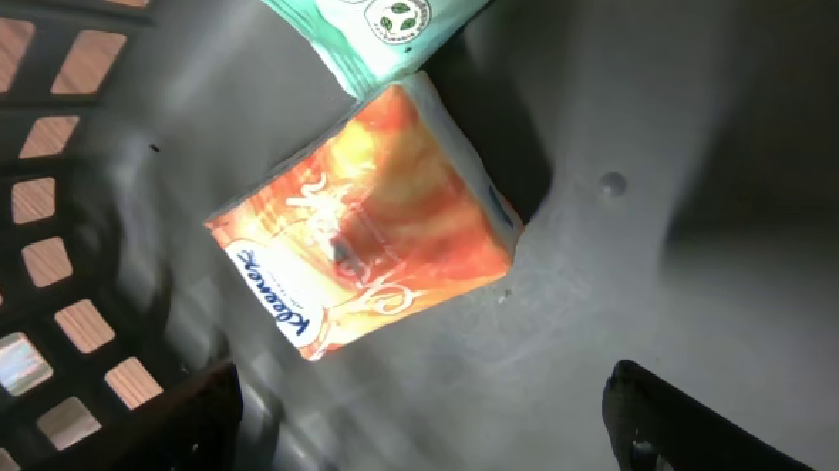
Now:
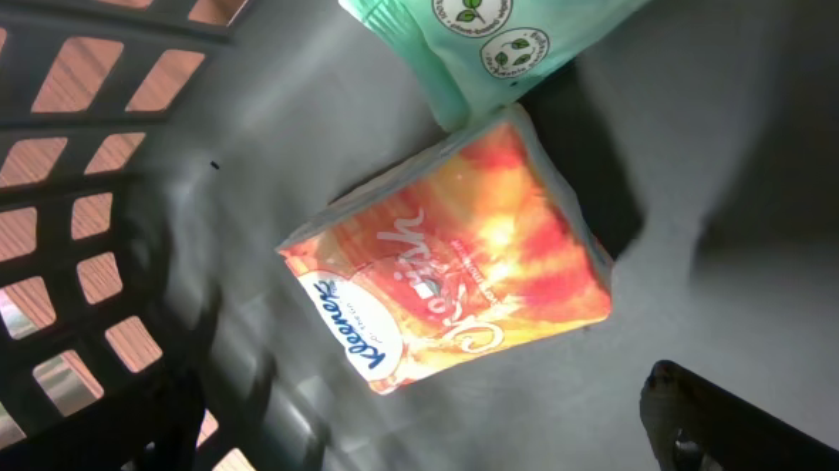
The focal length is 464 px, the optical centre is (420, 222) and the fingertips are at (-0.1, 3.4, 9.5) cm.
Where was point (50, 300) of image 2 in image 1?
out of view
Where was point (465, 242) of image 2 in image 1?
[365, 204]
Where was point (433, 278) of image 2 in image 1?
[340, 241]
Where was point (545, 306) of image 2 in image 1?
[447, 264]
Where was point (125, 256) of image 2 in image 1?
[74, 241]
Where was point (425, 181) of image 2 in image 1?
[327, 146]
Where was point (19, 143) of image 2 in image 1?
out of view
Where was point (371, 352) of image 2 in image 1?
[297, 319]
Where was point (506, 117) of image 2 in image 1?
[401, 81]
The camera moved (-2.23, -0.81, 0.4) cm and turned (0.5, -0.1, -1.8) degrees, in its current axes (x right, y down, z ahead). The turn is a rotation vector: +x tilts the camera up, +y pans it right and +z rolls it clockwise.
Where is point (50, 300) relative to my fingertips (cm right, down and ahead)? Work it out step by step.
Same point in image 1: out of view, so can't triangulate
Depth ≈ 15.2 cm
Right of the camera ≈ -12.3 cm
Down from the camera ≈ 2.6 cm
From the fingertips = (right, down, depth) − fingertips = (-12.3, 2.6, 15.2) − (-0.1, 3.4, 9.5) = (-12.2, -0.8, 5.7) cm
Between the fingers? no
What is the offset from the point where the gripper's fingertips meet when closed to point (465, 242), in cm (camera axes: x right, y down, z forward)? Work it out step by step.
Same point in image 1: (365, 204)
Lens distortion: small
Corrected for the turn = (365, 204) rotated by (-0.5, 0.1, 1.8) degrees = (366, 206)
Parallax in x = 366 − 465 = -99 px
Pixels from centre = 366 − 420 = -54 px
Depth = (focal length × move right − pixels from centre × move ahead) ÷ parallax = (464 × (-2.23) − (-54) × 0.4) ÷ (-99) = (-1034.72 − (-21.6)) ÷ (-99) = -1013.12 ÷ (-99) = 10.2 cm
Right of the camera = (x − centre x) × depth ÷ focal length = (465 − 420) × 10.2 ÷ 464 = 1.0 cm
Down from the camera = (y − centre y) × depth ÷ focal length = (242 − 222) × 10.2 ÷ 464 = 0.4 cm
From the fingertips = (right, down, depth) − fingertips = (1.0, 0.4, 10.2) − (-0.1, 3.4, 9.5) = (1.1, -3.0, 0.7) cm
Between the fingers? no
